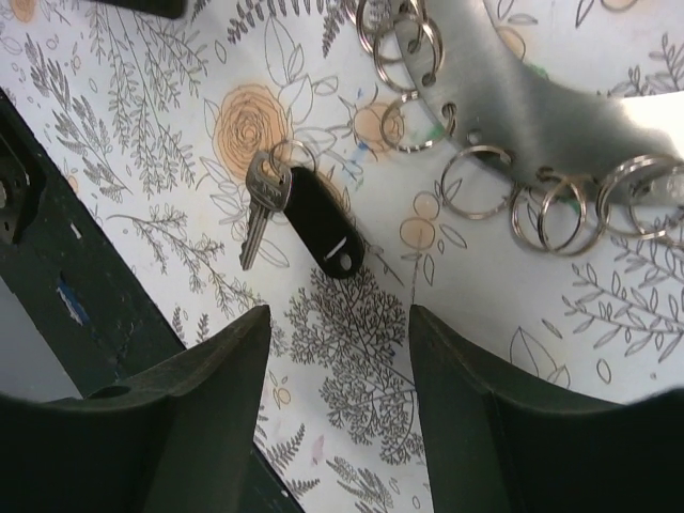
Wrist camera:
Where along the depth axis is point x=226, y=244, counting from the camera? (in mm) 192 mm.
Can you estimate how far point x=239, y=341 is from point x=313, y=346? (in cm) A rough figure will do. 8 cm.
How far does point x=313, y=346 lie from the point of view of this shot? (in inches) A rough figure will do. 7 in.
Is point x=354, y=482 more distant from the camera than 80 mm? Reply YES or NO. YES.
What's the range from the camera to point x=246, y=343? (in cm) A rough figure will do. 11 cm.
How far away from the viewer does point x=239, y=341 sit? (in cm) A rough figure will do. 11 cm.
